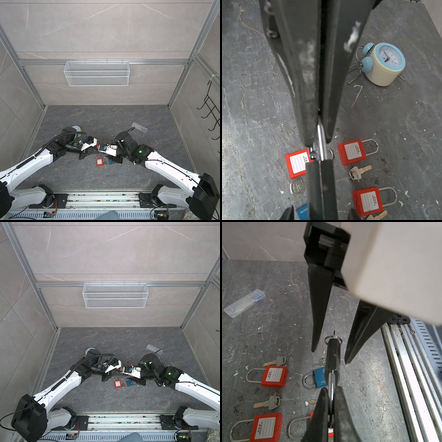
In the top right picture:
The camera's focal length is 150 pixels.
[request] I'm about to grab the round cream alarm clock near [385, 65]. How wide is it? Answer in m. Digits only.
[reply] 0.103
